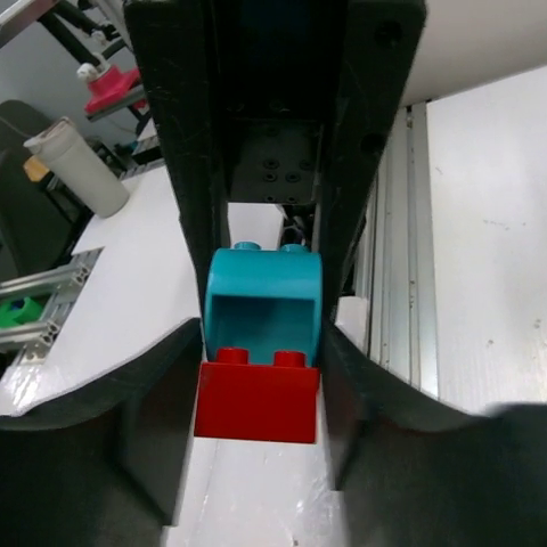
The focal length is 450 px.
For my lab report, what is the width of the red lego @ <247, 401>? Roughly 0.021 m.
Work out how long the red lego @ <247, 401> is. Roughly 0.034 m.
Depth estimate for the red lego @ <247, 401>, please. Roughly 0.128 m.
